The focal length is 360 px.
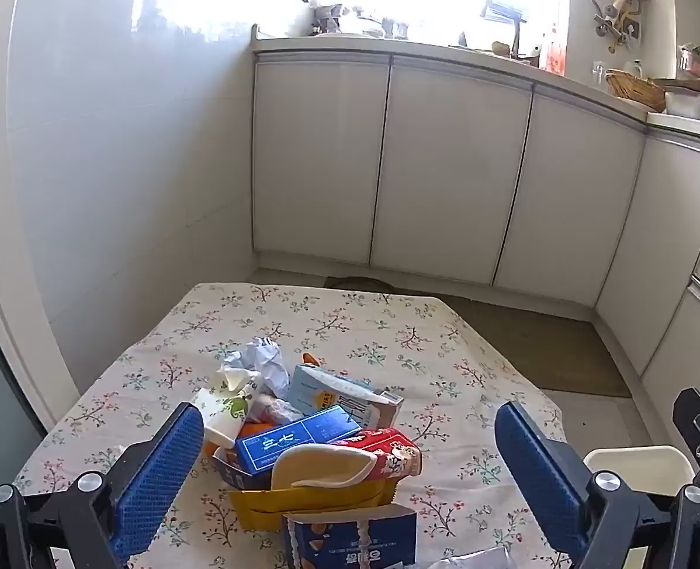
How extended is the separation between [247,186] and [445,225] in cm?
62.0

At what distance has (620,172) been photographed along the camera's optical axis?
32.70 inches

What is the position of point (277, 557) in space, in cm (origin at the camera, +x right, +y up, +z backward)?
(-6.2, -22.8, -23.6)

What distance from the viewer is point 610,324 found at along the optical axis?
927 millimetres

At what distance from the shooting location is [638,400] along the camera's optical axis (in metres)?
0.72

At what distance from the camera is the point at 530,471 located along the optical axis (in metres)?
0.08

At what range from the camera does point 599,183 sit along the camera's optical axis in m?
0.87

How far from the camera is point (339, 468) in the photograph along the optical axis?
0.744 feet

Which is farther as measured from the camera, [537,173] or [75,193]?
[537,173]

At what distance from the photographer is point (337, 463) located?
22.7 cm

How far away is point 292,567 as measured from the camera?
224 mm

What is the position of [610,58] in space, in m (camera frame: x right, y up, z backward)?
(1.153, 1.038, -1.044)

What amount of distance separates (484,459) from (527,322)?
0.86 meters

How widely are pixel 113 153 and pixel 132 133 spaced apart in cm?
6.1

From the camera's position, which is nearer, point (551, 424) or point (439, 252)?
point (551, 424)

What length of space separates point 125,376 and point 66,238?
0.25 m

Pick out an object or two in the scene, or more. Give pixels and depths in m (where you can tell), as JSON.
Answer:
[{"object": "crumpled white paper ball", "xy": [262, 361], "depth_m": 0.369}, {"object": "white bin", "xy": [638, 466], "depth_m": 0.326}, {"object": "light blue carton", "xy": [337, 393], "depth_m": 0.360}, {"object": "worktop", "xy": [369, 329], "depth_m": 0.527}, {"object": "white squeeze tube", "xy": [223, 411], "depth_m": 0.297}, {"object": "long blue box", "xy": [293, 440]}]

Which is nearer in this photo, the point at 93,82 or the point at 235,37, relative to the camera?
the point at 93,82
